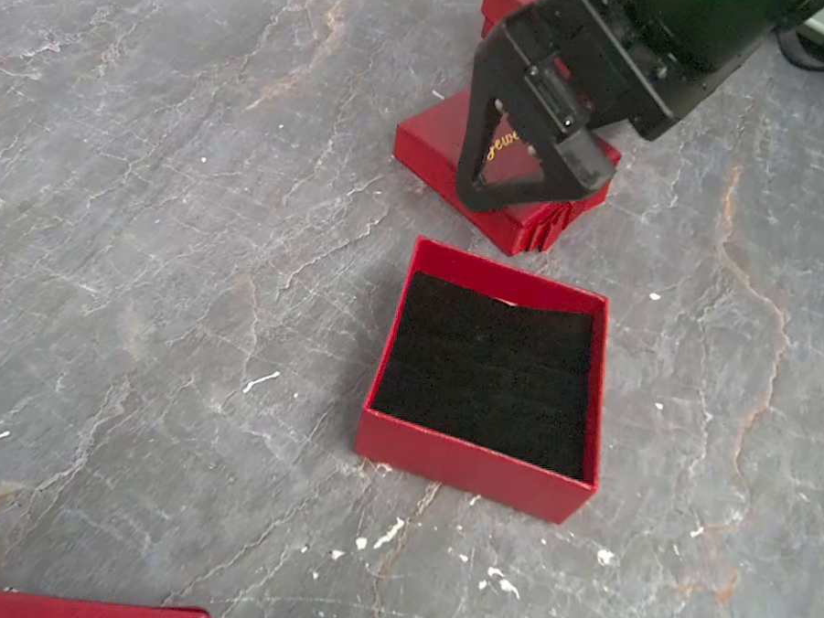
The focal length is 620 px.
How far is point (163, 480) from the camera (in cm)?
21.6
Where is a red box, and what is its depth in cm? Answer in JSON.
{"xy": [395, 442], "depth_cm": 22.0}
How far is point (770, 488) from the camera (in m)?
0.246
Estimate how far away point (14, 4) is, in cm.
35.9
